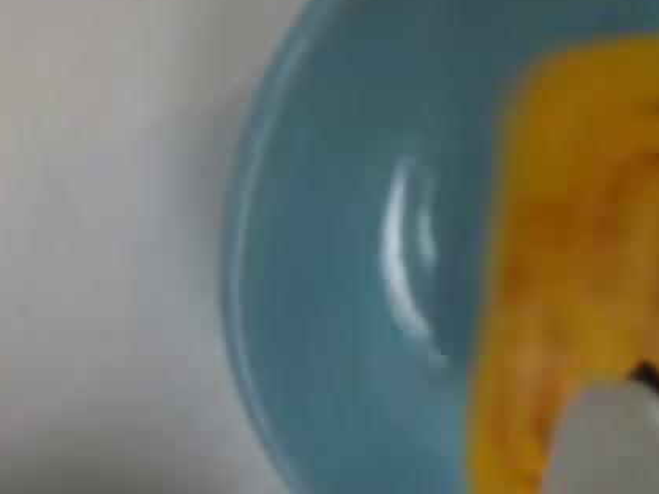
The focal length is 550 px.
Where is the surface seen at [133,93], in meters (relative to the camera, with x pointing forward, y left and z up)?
(0.132, 0.048, 0.038)

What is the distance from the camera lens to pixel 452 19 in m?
0.133

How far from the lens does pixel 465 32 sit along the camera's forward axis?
135 mm

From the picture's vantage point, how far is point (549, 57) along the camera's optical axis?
0.141m

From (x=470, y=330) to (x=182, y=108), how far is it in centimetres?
9.7

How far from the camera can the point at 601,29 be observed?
141 millimetres

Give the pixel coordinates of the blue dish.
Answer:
(329, 215)

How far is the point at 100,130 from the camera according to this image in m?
0.134

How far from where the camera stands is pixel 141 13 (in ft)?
0.418

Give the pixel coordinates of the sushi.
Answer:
[623,245]

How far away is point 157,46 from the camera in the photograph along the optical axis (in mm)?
130

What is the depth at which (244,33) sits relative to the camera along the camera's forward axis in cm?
13.1

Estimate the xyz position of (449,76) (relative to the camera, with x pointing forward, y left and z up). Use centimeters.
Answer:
(13.8, -2.9, 4.1)
